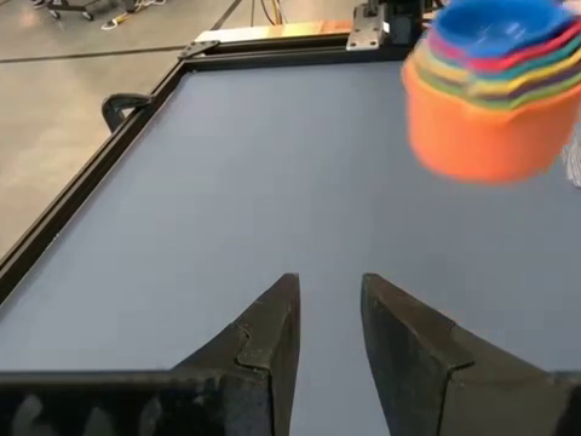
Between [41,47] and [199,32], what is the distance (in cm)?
172.3

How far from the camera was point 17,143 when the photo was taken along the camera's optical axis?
2.605 meters

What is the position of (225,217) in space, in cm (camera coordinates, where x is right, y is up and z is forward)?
(-6.9, 0.1, 42.0)

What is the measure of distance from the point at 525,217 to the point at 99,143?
8.322 feet

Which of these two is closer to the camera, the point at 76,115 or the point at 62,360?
the point at 62,360

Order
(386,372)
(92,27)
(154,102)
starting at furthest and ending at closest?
(92,27) → (154,102) → (386,372)

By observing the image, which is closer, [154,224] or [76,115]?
[154,224]

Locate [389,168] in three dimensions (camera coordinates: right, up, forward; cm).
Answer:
(10.9, 5.4, 43.2)

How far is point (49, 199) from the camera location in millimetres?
2098

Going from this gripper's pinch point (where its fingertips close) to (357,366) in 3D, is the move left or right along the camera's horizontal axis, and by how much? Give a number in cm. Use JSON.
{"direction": "right", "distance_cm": 3.8}

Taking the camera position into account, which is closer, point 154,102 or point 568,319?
point 568,319

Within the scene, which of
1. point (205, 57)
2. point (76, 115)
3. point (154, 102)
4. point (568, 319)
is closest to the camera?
point (568, 319)

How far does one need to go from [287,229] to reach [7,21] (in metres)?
6.150

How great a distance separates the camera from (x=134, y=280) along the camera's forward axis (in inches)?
14.89

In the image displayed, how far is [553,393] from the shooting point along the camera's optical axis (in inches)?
1.48

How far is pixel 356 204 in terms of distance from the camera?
40.2cm

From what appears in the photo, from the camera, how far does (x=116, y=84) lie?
2.993m

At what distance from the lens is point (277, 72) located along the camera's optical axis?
0.645 m

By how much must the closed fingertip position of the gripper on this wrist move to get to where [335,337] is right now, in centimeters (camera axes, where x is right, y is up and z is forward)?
(2.4, -7.2, 19.4)

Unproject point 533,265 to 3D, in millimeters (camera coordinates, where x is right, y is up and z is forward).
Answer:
(200, -39, 317)

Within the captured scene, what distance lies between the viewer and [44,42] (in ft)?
13.243

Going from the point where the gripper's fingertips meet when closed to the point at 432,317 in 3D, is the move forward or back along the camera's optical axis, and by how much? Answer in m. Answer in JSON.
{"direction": "back", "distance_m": 0.032}

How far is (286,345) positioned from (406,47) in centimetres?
61.4

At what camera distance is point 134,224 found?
0.436 meters

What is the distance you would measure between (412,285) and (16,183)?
259.1 cm

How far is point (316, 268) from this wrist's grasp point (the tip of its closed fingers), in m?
0.246

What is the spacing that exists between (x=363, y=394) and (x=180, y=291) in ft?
0.608
